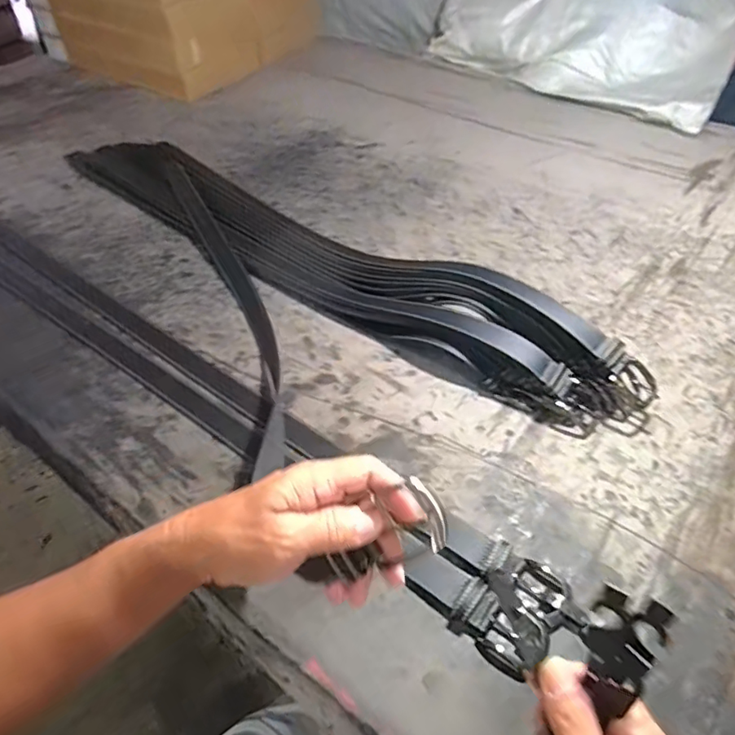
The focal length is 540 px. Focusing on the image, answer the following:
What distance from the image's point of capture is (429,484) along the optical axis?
567mm

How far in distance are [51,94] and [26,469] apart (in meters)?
0.92

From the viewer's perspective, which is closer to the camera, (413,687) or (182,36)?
(413,687)

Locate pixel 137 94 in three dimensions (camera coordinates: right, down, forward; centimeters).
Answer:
(-51.4, -61.1, 121.0)

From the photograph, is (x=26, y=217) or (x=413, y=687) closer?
(x=413, y=687)

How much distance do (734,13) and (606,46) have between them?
225mm

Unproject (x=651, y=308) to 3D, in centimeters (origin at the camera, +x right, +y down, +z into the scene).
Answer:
(37.8, -7.9, 72.1)

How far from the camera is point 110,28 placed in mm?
1252

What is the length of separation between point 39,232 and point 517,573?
0.87 m

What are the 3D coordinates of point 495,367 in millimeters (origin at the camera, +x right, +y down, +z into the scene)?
(145, 0, 617)

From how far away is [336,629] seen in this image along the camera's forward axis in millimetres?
467

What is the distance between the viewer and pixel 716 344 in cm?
67.5

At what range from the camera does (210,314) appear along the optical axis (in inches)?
29.36

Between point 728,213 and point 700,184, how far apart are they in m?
0.08

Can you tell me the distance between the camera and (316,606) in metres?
0.48

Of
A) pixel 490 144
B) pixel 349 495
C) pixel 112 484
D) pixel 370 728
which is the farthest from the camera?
pixel 490 144

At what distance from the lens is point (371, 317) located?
2.326ft

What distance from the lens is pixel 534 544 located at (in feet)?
1.71

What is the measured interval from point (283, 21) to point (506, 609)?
1.30m

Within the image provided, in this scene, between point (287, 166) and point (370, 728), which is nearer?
point (370, 728)

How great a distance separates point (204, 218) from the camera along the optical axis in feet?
2.85

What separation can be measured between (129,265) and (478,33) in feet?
2.91

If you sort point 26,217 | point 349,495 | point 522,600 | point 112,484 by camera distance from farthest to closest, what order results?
point 26,217 > point 112,484 > point 522,600 > point 349,495
